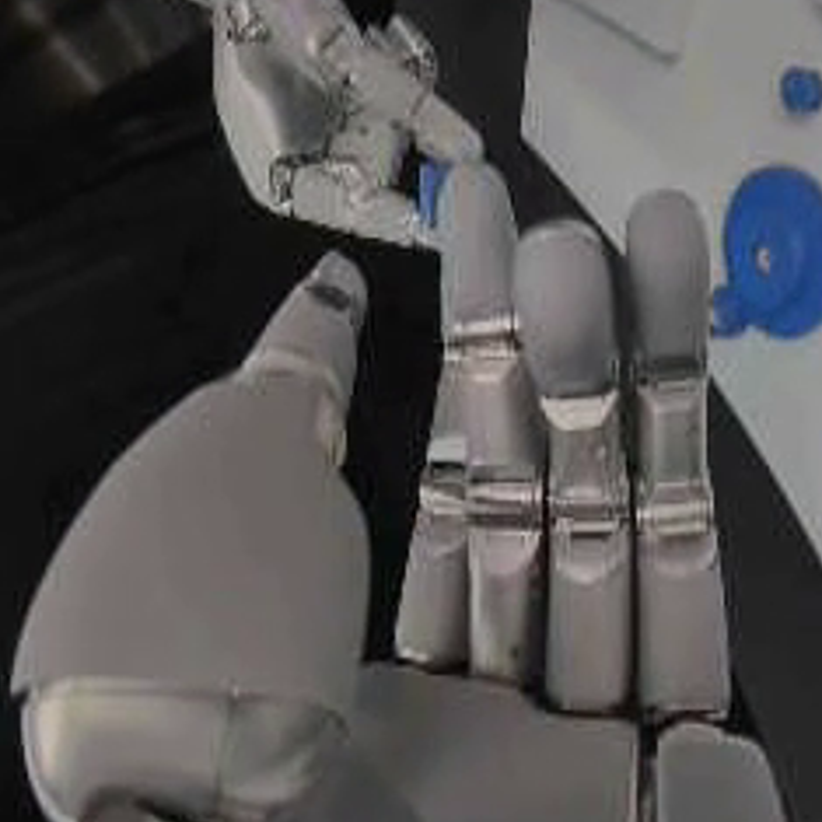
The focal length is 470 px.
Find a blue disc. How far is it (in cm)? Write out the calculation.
Pixel: (781, 239)
Edges: (785, 169), (785, 337)
Size in pixels = 337 - 169 = 168 px
Actual size: about 5.7 cm
Distance from the camera = focal length * actual size / size in pixels = 470 * 5.7 / 168 = 15.9 cm
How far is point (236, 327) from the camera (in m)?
0.83
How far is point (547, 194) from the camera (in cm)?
35.6
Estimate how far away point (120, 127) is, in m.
1.17
